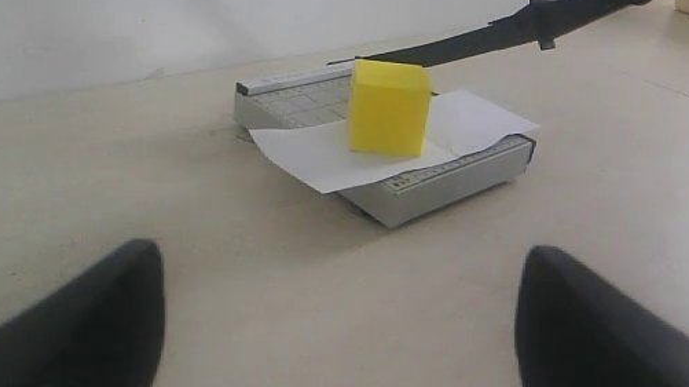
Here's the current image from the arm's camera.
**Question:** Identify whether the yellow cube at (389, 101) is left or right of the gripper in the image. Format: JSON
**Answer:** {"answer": "right"}

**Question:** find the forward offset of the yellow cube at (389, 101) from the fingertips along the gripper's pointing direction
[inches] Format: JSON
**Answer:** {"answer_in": 16.0}

